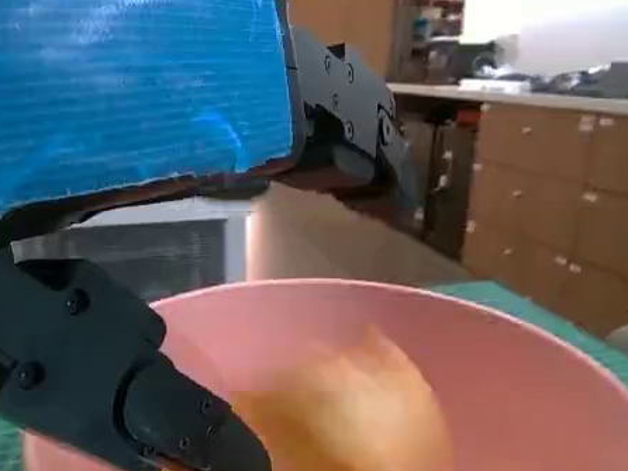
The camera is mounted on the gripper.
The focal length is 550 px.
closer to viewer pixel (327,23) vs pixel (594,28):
Pixel (594,28)
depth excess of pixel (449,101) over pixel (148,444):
282 centimetres
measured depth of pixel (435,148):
286 centimetres
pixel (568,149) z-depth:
195 centimetres
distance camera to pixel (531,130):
212 centimetres
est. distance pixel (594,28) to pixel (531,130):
62 centimetres
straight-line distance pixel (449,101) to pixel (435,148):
27 centimetres
